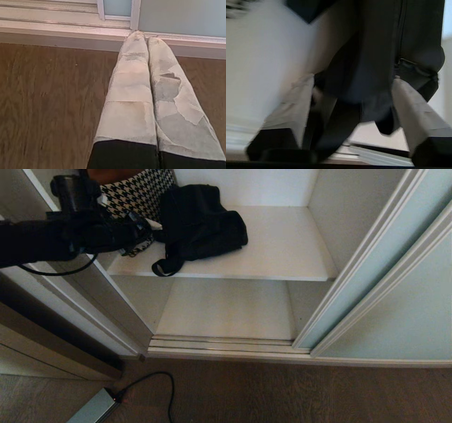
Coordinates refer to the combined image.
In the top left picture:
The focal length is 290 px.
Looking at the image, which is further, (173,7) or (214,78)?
(214,78)

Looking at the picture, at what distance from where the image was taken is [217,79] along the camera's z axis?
2.564ft

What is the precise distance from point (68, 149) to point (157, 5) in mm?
396

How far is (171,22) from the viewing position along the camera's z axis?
0.676 m

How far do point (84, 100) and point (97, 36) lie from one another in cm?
16.9

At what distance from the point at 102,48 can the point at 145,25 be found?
6.07 inches

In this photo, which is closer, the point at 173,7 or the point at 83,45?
the point at 173,7

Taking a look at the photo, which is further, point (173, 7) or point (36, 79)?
point (36, 79)

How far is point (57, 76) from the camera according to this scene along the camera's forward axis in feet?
2.567

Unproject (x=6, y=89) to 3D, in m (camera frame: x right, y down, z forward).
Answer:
(-0.277, 0.012, 0.769)

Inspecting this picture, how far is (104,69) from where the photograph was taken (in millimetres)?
789

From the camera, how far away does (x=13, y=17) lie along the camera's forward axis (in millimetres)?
761

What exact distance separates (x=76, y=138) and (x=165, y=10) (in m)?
0.369

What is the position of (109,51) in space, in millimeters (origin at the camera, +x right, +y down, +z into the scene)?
(-10, -93, 808)

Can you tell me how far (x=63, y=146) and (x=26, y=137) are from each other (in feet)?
0.315

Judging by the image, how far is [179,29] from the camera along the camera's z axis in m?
0.702

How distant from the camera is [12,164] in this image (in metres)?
0.706

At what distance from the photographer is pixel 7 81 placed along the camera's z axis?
77.7 centimetres

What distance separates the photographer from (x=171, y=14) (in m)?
0.645

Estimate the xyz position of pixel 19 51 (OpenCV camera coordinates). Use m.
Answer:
(-0.257, -0.094, 0.807)

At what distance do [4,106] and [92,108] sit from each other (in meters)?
0.222
